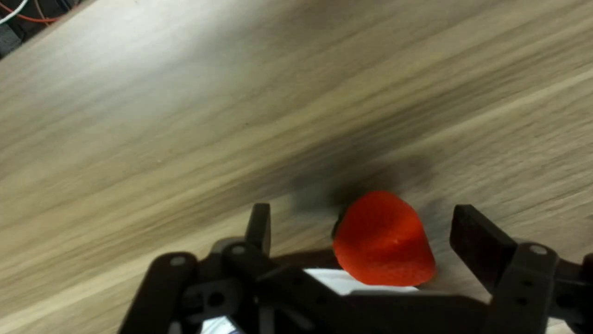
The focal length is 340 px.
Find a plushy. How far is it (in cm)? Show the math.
Location: (385, 241)
Opposite edges: (363, 195), (395, 285)
Size in the image = √((395 − 363)² + (285 − 195)²) = 96 px
True size ≈ 4.2 cm
Distance from the camera = focal length × true size ÷ size in the image = 340 × 4.2 ÷ 96 = 14.9 cm
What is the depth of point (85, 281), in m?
0.213
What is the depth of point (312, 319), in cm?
7.9
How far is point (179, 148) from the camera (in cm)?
17.3
